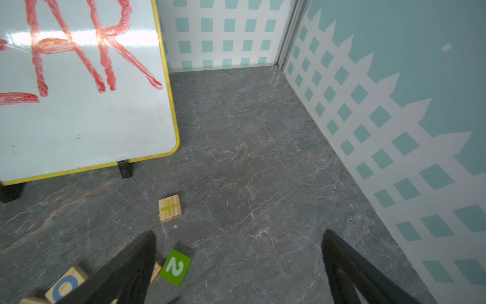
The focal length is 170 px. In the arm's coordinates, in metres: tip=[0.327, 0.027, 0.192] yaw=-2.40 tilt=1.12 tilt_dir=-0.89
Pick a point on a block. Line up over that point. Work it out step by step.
Block: pixel (169, 205)
Where the gripper would land: (224, 269)
Gap right in the image ≈ -0.090 m
Gap up in the image ≈ 0.074 m
Image right, in the arm's axes = (cos(yaw), sin(yaw)) = (cos(-2.40), sin(-2.40)) = (-0.737, -0.675)
Image up, in the arm's axes = (-sin(yaw), cos(yaw)) = (0.675, -0.737)
Move = gap right × image right + gap up × image up = -0.090 × (-0.737, -0.675) + 0.074 × (0.675, -0.737) = (0.116, 0.006) m
New position = tip + move = (0.327, 0.027) + (0.116, 0.006) = (0.443, 0.033) m
Length of the move = √(0.116² + 0.006²) = 0.116 m
Lined up already (within 0.02 m)? 0.116 ≥ 0.02, so no
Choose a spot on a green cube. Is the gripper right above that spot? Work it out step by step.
Green cube: pixel (174, 269)
Where the gripper would land: (224, 269)
Gap right in the image ≈ -0.064 m
Gap up in the image ≈ -0.002 m
Image right, in the arm's axes = (cos(yaw), sin(yaw)) = (cos(-2.40), sin(-2.40)) = (-0.737, -0.675)
Image up, in the arm's axes = (-sin(yaw), cos(yaw)) = (0.675, -0.737)
Move = gap right × image right + gap up × image up = -0.064 × (-0.737, -0.675) + (-0.002) × (0.675, -0.737) = (0.046, 0.045) m
New position = tip + move = (0.327, 0.027) + (0.046, 0.045) = (0.373, 0.072) m
Length of the move = √(0.046² + 0.045²) = 0.064 m
Lined up (within 0.02 m)? 0.064 ≥ 0.02, so no
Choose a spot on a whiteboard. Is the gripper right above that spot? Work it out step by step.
Whiteboard: pixel (71, 128)
Where the gripper would land: (224, 269)
Gap right in the image ≈ -0.231 m
Gap up in the image ≈ 0.148 m
Image right, in the arm's axes = (cos(yaw), sin(yaw)) = (cos(-2.40), sin(-2.40)) = (-0.737, -0.675)
Image up, in the arm's axes = (-sin(yaw), cos(yaw)) = (0.675, -0.737)
Move = gap right × image right + gap up × image up = -0.231 × (-0.737, -0.675) + 0.148 × (0.675, -0.737) = (0.270, 0.047) m
New position = tip + move = (0.327, 0.027) + (0.270, 0.047) = (0.597, 0.074) m
Length of the move = √(0.270² + 0.047²) = 0.274 m
Lined up (within 0.02 m)? 0.274 ≥ 0.02, so no
